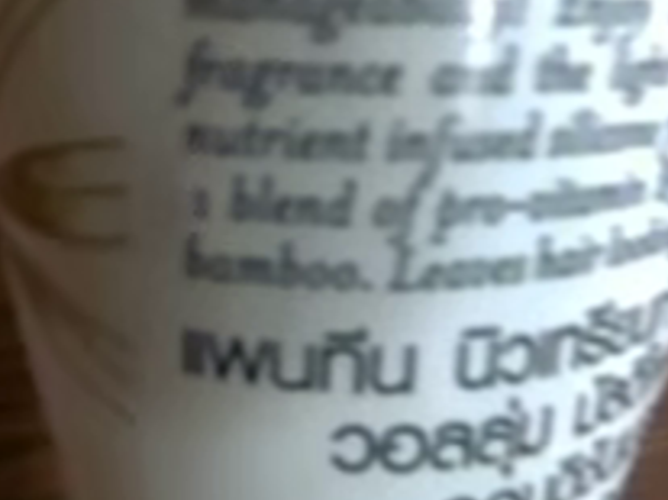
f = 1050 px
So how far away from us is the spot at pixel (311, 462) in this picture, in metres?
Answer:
Roughly 0.059 metres.
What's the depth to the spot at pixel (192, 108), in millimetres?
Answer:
Roughly 54 millimetres.
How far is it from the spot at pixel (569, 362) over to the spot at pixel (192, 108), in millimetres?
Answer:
Roughly 26 millimetres.
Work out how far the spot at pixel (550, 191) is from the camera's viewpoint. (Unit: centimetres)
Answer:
Roughly 5.6 centimetres.
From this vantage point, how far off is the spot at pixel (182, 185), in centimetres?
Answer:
Roughly 5.6 centimetres.
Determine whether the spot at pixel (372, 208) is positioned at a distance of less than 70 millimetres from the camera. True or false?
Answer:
True.
